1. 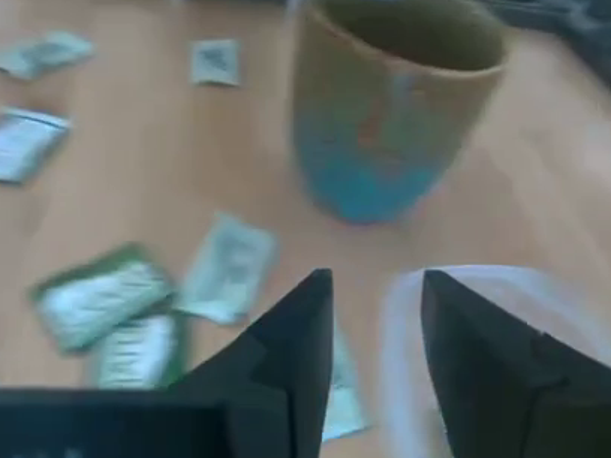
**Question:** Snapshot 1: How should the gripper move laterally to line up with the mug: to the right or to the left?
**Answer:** right

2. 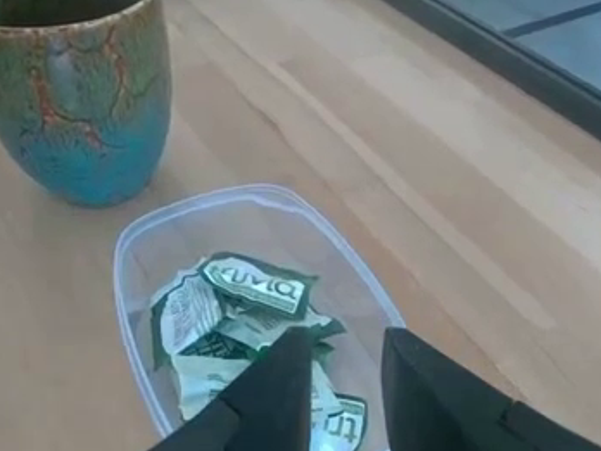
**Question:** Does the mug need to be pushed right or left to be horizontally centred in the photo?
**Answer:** right

